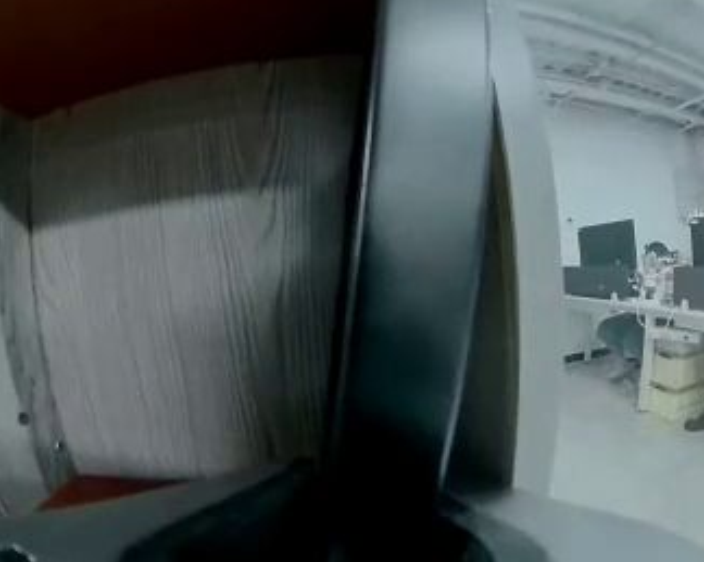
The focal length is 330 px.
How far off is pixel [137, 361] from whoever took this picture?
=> The depth of pixel [137, 361] is 6.9 inches.
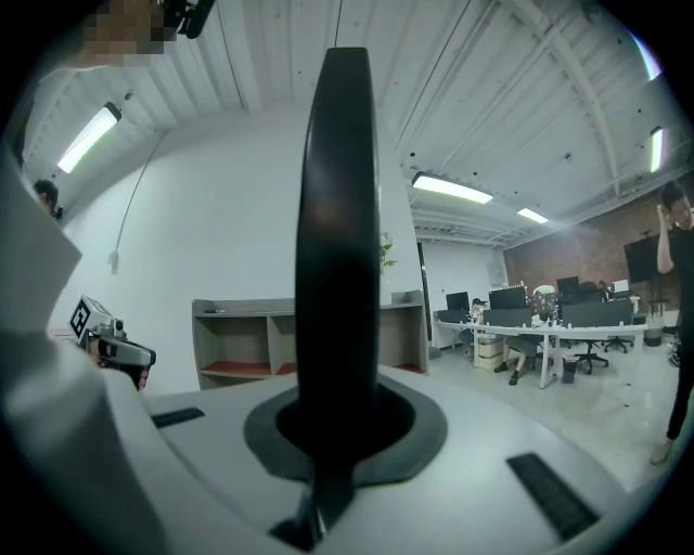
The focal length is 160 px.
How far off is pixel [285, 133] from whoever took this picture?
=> The depth of pixel [285, 133] is 31.4 inches.
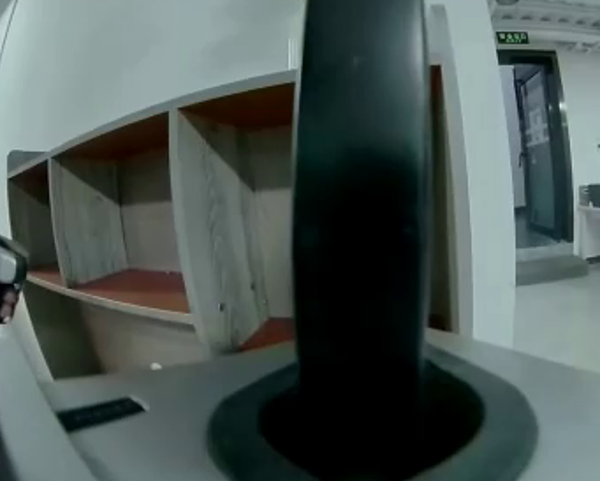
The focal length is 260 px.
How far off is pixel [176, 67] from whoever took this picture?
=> The depth of pixel [176, 67] is 15.4 inches.
